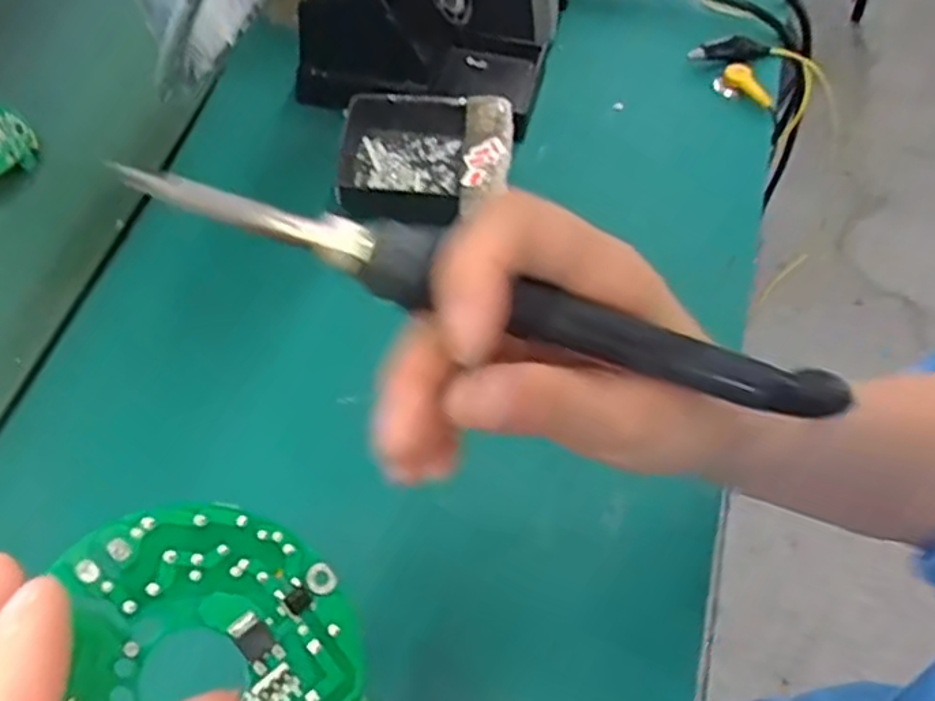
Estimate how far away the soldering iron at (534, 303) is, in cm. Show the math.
Edges: (120, 178), (850, 388)
Real span across the view ≈ 20.0 cm
Span in pixels = √((850 − 120)² + (388 − 178)²) = 760 px
Focal length ≈ 770 px
Depth = focal length × real span / span in pixels = 770 × 20.0 / 760 = 20.3 cm
